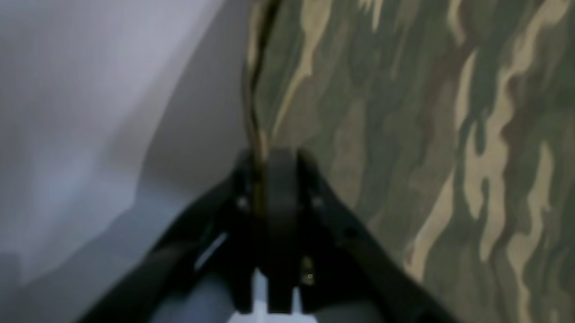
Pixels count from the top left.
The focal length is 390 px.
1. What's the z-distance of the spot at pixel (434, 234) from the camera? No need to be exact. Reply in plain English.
Measured from the camera, the spot at pixel (434, 234) is 18 cm away.
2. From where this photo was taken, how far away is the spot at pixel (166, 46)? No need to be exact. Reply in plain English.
The z-distance from the camera to the spot at pixel (166, 46) is 17 cm.
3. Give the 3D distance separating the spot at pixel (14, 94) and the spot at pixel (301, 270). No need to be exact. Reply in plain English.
The Euclidean distance from the spot at pixel (14, 94) to the spot at pixel (301, 270) measures 14 cm.
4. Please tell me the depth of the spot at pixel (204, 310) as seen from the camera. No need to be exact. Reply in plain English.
The distance between the lens and the spot at pixel (204, 310) is 8 cm.
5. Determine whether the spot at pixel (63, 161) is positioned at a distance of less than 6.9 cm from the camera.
No
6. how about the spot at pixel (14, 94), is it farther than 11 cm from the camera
Yes
